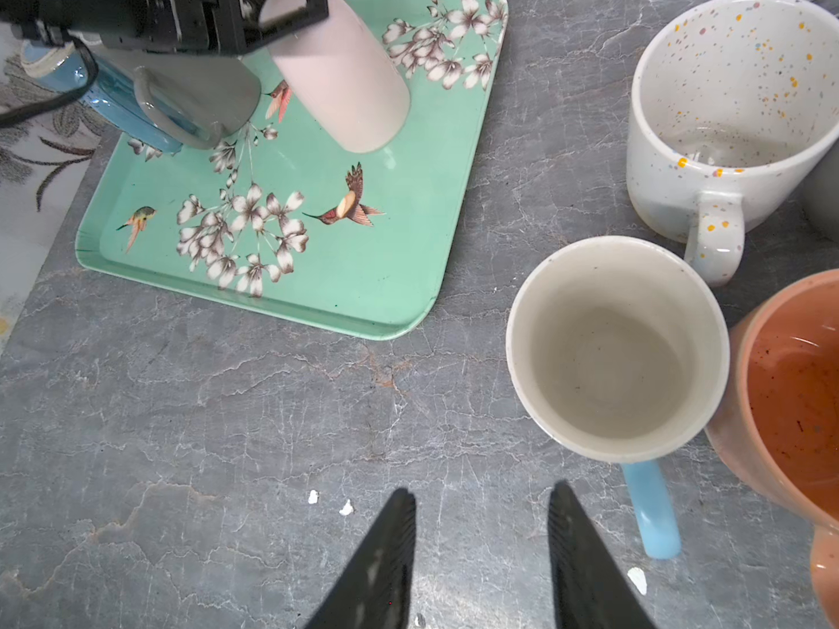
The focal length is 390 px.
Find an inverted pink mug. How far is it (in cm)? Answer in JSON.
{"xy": [341, 76], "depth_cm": 28.2}
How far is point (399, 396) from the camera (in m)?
0.284
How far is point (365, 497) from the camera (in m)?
0.272
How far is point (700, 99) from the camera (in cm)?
23.9
